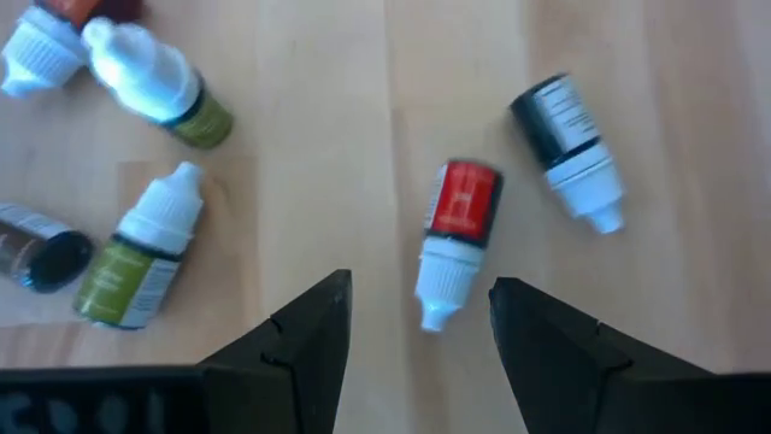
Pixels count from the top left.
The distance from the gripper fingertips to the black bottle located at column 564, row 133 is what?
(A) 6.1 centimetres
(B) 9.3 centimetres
A
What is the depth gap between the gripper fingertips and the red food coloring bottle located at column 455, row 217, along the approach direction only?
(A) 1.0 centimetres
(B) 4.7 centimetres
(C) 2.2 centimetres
A
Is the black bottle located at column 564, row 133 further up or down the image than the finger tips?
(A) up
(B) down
A
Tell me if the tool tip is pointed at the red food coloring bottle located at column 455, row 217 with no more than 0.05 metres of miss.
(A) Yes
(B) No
A
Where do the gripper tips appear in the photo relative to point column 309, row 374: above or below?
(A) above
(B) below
A
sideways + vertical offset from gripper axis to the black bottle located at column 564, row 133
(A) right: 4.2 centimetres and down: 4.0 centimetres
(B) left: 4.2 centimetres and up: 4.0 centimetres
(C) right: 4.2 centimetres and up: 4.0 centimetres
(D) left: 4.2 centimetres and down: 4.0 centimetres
C
